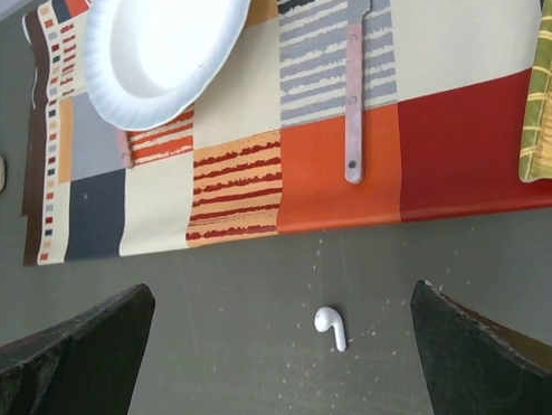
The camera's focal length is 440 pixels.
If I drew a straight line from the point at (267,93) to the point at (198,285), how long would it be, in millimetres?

169 mm

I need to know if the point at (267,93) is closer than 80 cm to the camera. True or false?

True

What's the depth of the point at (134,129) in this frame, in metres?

0.378 m

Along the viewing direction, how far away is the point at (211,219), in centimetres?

36.4 cm

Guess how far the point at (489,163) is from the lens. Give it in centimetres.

25.6 cm

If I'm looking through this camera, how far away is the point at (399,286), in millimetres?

279 mm

